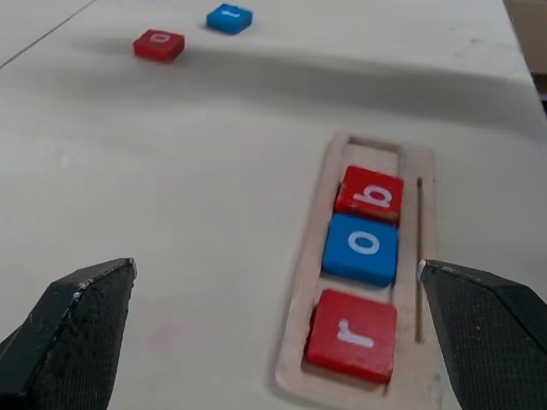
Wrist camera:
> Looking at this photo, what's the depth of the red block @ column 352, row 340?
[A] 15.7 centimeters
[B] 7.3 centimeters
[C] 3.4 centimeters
A
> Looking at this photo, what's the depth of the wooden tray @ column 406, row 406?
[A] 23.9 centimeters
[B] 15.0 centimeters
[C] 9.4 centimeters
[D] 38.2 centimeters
B
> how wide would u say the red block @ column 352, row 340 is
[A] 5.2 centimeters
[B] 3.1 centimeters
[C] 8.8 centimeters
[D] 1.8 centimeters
B
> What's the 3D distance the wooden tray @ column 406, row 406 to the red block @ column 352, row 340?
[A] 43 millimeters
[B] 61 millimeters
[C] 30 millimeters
C
